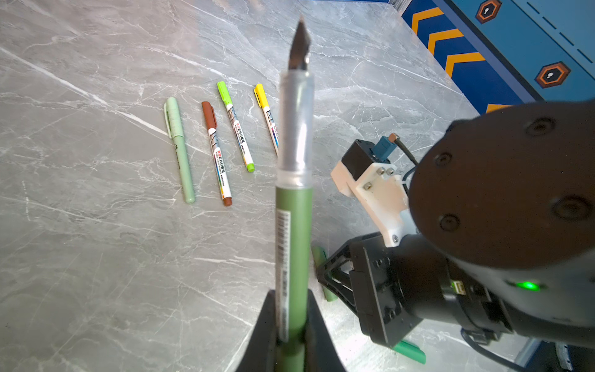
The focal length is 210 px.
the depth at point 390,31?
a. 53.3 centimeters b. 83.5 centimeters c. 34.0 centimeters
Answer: a
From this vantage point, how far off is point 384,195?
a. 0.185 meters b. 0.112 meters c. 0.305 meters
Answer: a
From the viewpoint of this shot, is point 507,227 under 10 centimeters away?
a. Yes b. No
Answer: a
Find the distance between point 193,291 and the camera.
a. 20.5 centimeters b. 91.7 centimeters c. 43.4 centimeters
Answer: a
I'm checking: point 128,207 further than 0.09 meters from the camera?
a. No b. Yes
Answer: b
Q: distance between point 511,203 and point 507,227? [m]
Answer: 0.008 meters
